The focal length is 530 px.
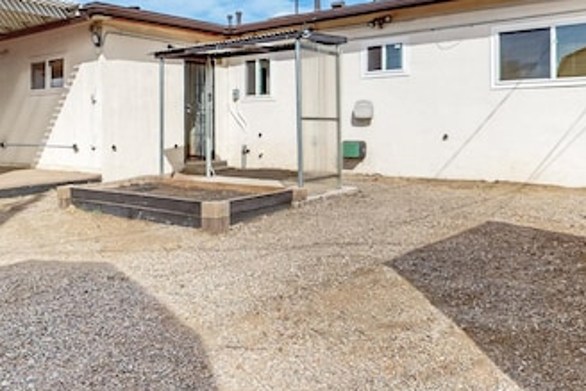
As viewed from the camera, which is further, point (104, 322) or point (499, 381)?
point (104, 322)

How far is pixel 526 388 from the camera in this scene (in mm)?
2588

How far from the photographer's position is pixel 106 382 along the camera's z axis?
260 centimetres

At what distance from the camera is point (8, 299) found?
375cm

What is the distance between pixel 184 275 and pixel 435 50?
6.76 meters

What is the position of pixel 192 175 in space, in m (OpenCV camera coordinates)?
(-1.69, -0.36, 8.82)

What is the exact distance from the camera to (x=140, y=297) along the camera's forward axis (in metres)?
3.82

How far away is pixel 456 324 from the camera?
3.35m

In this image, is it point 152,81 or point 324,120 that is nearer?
point 324,120

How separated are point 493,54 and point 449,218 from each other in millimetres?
3767

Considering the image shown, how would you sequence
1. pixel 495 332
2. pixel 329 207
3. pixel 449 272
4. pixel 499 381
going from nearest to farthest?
pixel 499 381 < pixel 495 332 < pixel 449 272 < pixel 329 207

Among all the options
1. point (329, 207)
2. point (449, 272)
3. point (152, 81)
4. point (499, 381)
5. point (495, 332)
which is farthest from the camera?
point (152, 81)

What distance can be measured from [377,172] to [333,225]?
4329 millimetres

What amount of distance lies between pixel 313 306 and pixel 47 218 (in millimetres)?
4331

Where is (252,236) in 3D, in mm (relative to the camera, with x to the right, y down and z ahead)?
(-430, 398, 5623)

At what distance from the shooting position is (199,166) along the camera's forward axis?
34.2 feet

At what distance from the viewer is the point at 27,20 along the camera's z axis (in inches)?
358

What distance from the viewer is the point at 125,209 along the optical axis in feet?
21.7

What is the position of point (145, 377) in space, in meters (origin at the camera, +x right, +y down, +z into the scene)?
(-0.72, 0.86, 2.66)

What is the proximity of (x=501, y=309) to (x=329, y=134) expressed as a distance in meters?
5.26

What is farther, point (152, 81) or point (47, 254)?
point (152, 81)

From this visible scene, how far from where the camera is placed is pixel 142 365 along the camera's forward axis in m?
2.79

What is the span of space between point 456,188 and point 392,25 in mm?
3222
